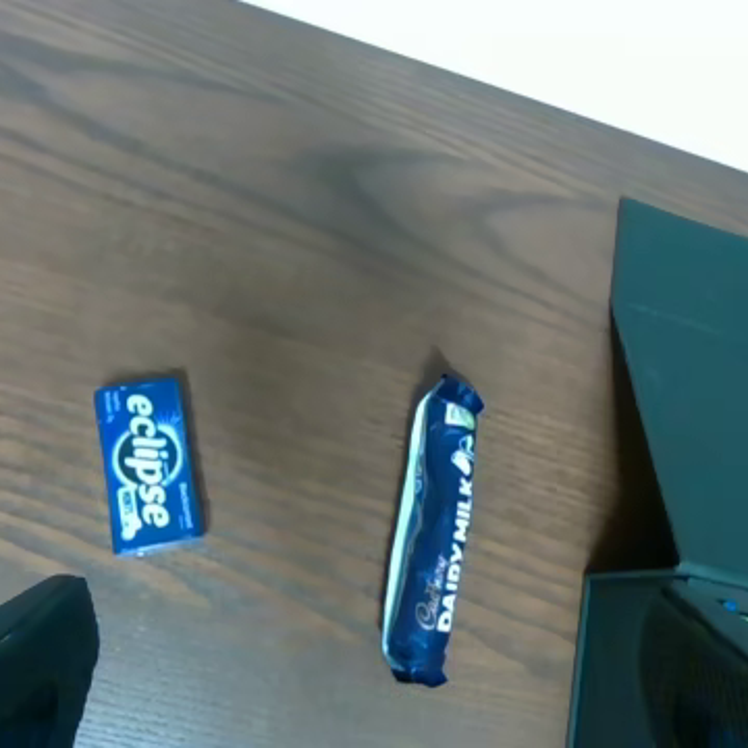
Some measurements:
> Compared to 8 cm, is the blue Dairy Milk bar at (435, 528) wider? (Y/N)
N.
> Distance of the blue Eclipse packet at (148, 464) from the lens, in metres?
Around 0.307 m.
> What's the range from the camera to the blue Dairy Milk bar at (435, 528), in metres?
Around 0.325 m.
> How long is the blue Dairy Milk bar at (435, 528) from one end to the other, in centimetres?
Around 14.8 cm.
